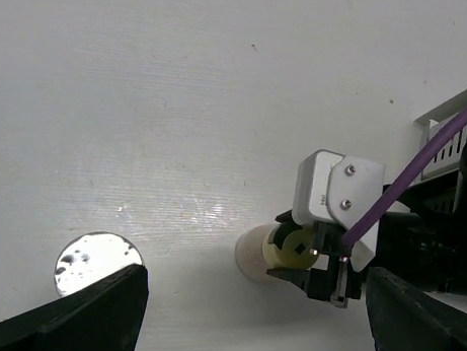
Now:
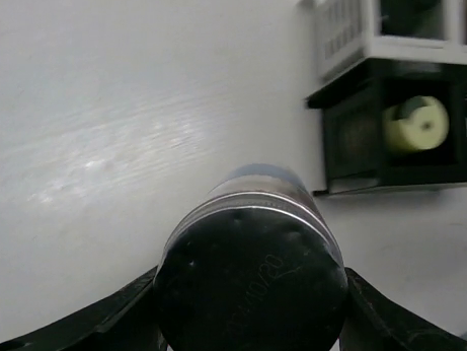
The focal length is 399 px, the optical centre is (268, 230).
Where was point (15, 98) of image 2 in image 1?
[200, 113]
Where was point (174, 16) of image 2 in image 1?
[326, 98]
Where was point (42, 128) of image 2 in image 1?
[209, 139]
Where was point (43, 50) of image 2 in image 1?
[231, 88]
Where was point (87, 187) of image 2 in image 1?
[224, 193]
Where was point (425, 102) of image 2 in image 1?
out of view
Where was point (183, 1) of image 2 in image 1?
[335, 91]
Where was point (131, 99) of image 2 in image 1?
[278, 142]
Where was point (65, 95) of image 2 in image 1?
[233, 123]
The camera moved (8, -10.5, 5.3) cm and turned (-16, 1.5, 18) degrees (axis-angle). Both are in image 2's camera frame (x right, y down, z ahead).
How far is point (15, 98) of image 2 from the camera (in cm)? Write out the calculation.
Match in image 1: (200, 113)
Lens distortion: small
Without the rotation = (200, 113) rotated by (16, -1.5, -18) degrees = (124, 12)
Parallax in x = 124 - 15 = 109 px
Pixels from centre = 124 - 268 = -144 px
Depth = (focal length * move right - pixels from centre * move ahead) / parallax = (399 * 8 - (-144) * 5.3) / 109 = (3192 - (-763.2)) / 109 = 3955.2 / 109 = 36.3 cm
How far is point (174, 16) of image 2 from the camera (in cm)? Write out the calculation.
Match in image 1: (326, 98)
Lens distortion: small
Without the rotation = (326, 98) rotated by (16, -1.5, -18) degrees = (254, -52)
Parallax in x = 254 - 174 = 80 px
Pixels from centre = 254 - 268 = -14 px
Depth = (focal length * move right - pixels from centre * move ahead) / parallax = (399 * 8 - (-14) * 5.3) / 80 = (3192 - (-74.2)) / 80 = 3266.2 / 80 = 40.8 cm
